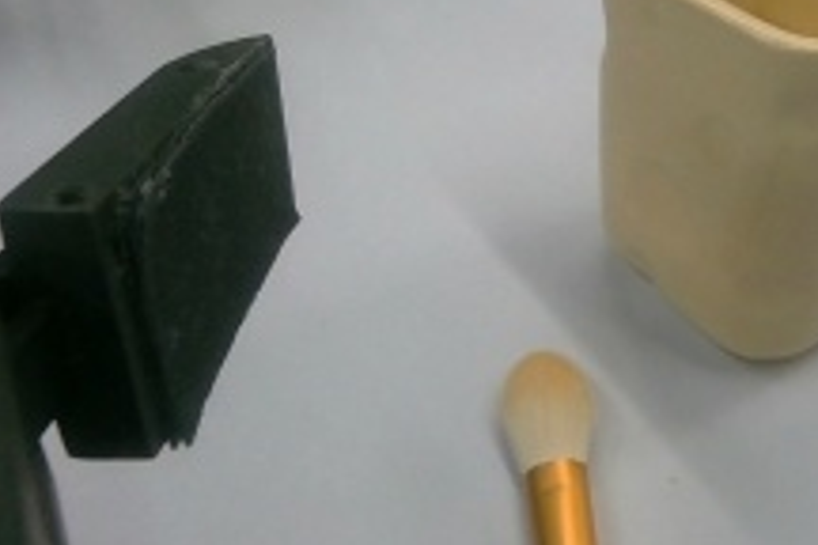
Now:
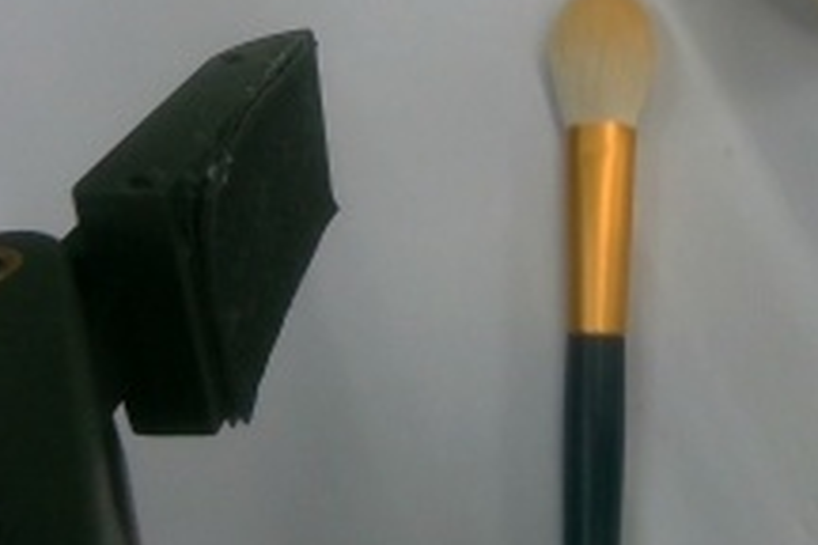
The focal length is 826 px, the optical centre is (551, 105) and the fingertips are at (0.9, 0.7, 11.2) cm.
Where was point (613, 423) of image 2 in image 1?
out of view
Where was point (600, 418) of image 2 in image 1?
out of view
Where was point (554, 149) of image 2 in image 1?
[515, 498]
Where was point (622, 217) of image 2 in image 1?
out of view
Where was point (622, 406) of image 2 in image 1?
out of view
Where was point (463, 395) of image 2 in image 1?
out of view
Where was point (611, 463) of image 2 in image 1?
out of view
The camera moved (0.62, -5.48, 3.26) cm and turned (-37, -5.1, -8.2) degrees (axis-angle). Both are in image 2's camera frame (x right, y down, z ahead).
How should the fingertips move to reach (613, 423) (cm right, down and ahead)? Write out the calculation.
Match in image 1: out of view, so can't triangulate
Estimated depth ≈ 16.5 cm
Right of the camera = (x - centre x) · depth / focal length = (613 - 551) · 16.5 / 826 = 1.2 cm
Down from the camera = (y - centre y) · depth / focal length = (423 - 105) · 16.5 / 826 = 6.4 cm
From the fingertips = (right, down, depth) - fingertips = (1.2, 6.4, 16.5) - (0.9, 0.7, 11.2) = (0.3, 5.7, 5.3) cm
Between the fingers? no
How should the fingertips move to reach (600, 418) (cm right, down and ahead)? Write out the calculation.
Match in image 1: out of view, so can't triangulate
Estimated depth ≈ 16.5 cm
Right of the camera = (x - centre x) · depth / focal length = (600 - 551) · 16.5 / 826 = 1.0 cm
Down from the camera = (y - centre y) · depth / focal length = (418 - 105) · 16.5 / 826 = 6.3 cm
From the fingertips = (right, down, depth) - fingertips = (1.0, 6.3, 16.5) - (0.9, 0.7, 11.2) = (0.1, 5.6, 5.3) cm
Between the fingers? no
